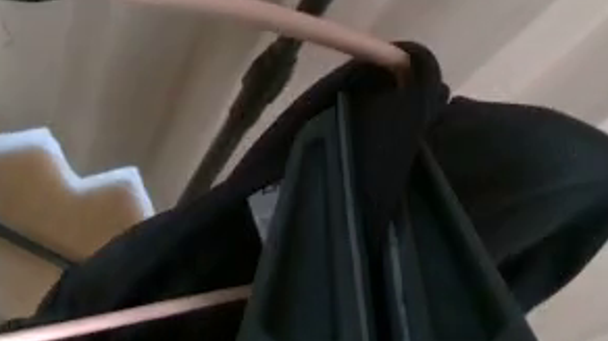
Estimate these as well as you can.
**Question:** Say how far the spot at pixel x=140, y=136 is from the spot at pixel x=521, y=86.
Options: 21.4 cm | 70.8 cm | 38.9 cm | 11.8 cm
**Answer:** 70.8 cm

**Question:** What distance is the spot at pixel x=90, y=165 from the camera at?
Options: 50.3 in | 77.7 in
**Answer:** 50.3 in

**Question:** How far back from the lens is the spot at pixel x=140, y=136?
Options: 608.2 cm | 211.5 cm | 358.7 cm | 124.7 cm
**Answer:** 124.7 cm

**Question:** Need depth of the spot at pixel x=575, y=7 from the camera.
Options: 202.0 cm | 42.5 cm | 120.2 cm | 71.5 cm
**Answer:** 71.5 cm

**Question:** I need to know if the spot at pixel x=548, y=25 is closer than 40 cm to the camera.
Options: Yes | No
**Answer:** No

